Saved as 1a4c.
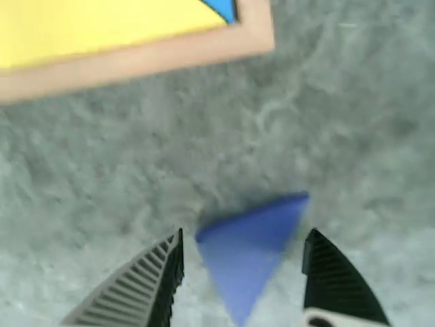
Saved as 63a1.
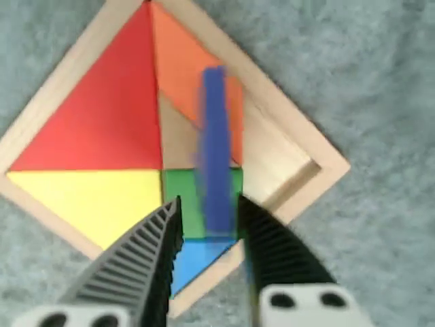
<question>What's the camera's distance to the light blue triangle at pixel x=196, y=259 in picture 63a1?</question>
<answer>I'd estimate 15.5 cm.</answer>
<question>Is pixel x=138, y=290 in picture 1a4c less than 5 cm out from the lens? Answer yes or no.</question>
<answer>no</answer>
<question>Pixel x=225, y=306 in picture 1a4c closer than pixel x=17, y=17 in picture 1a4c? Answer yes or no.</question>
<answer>no</answer>
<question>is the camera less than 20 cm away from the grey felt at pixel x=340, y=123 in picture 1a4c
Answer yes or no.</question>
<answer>yes</answer>
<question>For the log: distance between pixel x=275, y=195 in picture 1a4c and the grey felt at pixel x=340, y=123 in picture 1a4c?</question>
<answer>Estimated: 3.9 cm.</answer>
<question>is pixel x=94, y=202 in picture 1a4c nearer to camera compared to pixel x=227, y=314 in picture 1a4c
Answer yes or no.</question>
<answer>yes</answer>
